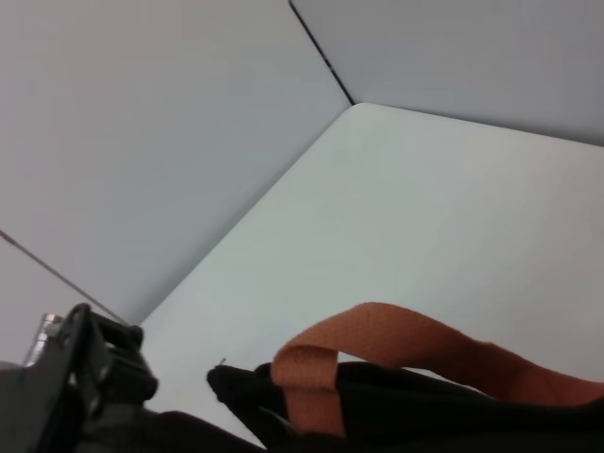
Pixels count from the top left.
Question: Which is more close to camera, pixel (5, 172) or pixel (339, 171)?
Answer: pixel (5, 172)

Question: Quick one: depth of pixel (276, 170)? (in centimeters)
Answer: 74.7

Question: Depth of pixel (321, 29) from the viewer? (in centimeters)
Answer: 68.5

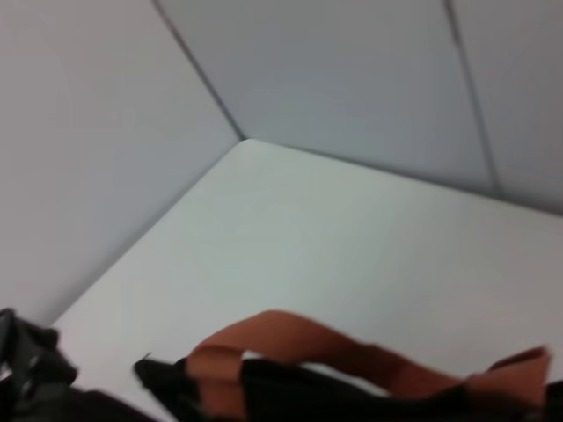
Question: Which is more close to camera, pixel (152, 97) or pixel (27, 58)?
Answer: pixel (27, 58)

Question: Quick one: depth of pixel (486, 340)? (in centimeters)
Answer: 41.9

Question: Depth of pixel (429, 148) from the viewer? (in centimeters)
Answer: 53.6

